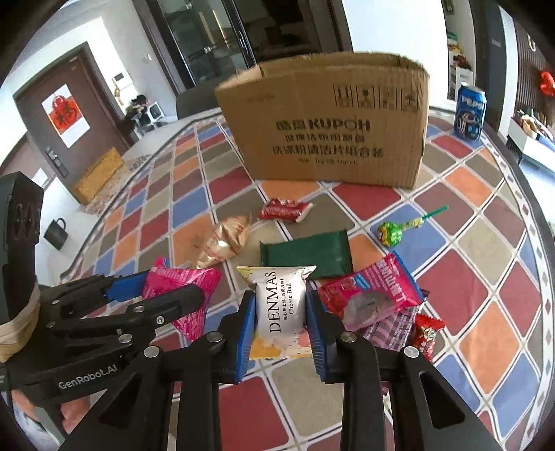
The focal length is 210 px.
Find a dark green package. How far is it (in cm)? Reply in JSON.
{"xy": [328, 251], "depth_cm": 20.0}
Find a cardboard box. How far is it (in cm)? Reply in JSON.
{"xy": [343, 116], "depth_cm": 18.1}
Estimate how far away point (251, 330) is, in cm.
9.2
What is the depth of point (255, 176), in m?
0.30
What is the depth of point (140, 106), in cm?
146.0
